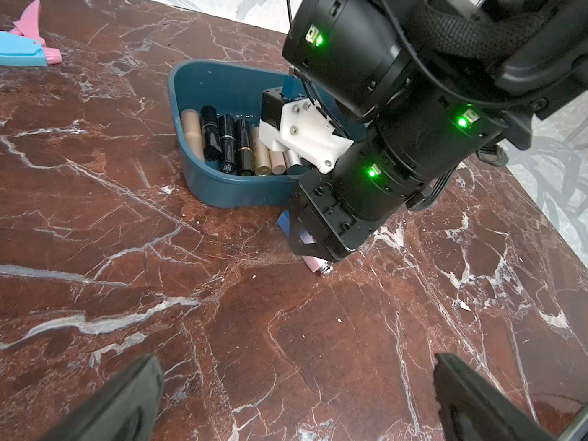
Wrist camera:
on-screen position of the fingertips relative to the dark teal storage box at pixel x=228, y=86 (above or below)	below
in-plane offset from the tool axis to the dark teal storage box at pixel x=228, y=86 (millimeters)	left by 82; up by 58
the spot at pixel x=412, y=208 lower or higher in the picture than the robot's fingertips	higher
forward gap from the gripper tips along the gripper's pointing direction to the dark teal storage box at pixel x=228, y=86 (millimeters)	315
